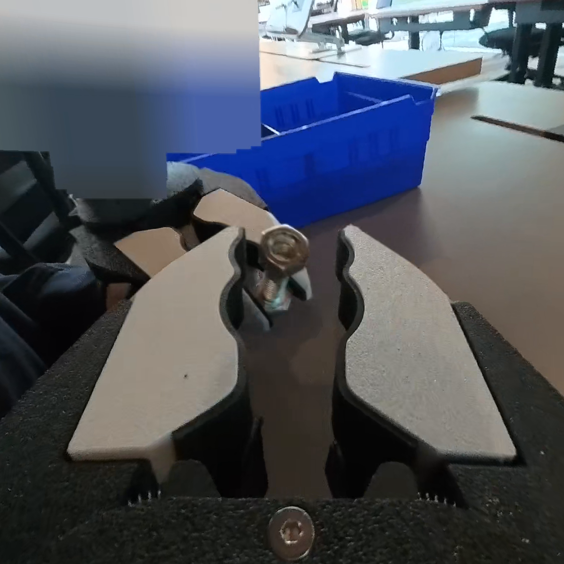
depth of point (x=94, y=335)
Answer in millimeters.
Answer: Somewhere near 85 millimeters.
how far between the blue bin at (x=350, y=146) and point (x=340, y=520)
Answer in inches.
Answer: They're about 13.9 inches apart.
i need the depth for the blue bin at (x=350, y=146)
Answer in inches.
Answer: Its depth is about 14.2 inches.
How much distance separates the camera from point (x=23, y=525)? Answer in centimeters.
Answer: Maybe 5.5 centimeters.
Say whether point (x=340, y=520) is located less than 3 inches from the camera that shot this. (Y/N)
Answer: Y.
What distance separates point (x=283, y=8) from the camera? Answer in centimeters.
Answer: 107.3 centimeters.
